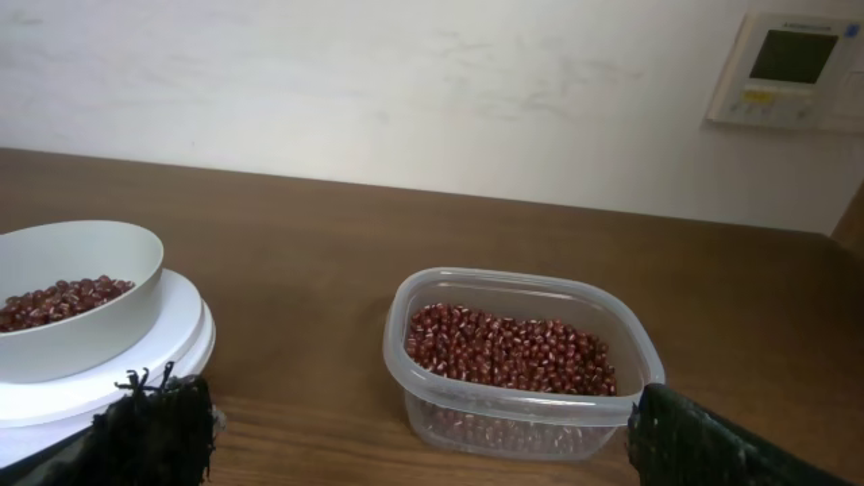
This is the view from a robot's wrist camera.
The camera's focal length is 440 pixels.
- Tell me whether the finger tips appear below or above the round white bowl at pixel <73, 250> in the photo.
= below
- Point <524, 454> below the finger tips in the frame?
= yes
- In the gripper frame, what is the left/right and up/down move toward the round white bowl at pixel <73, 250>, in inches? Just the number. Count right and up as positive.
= [-9.8, -2.4]
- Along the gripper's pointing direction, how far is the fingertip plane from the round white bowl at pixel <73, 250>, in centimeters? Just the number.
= 20.0
